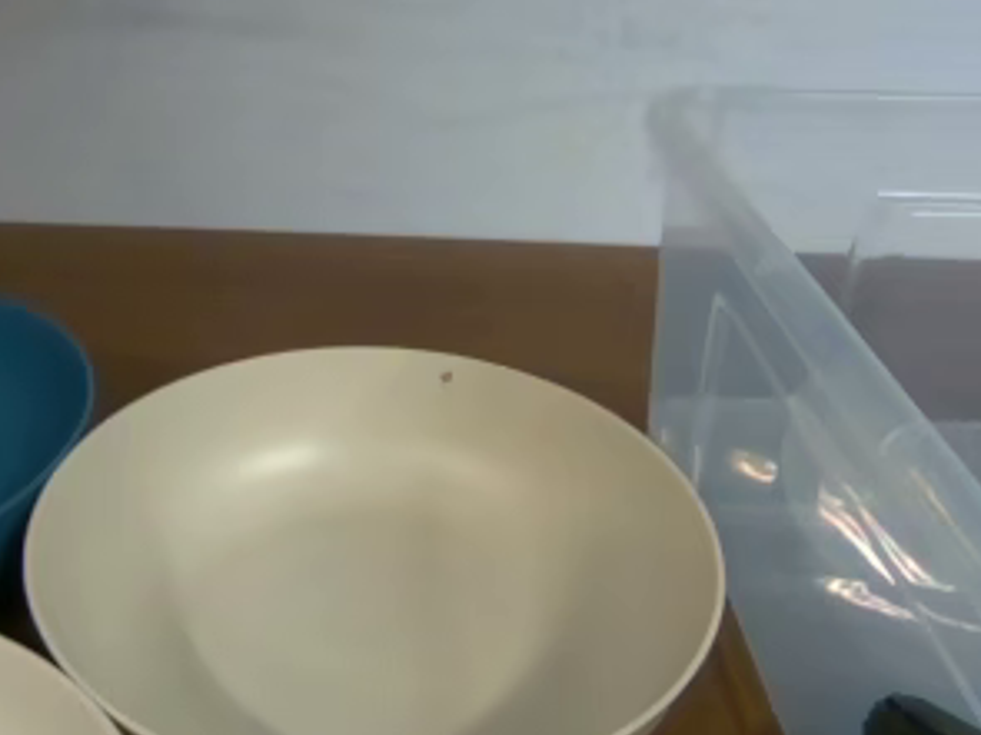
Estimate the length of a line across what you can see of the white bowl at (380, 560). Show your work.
Actual span: about 18.3 cm
Edges: (31, 598), (723, 598)
Span in the image = 723 - 31 = 692 px
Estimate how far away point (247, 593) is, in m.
0.359
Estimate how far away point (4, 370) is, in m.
0.430
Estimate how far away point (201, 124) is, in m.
0.602
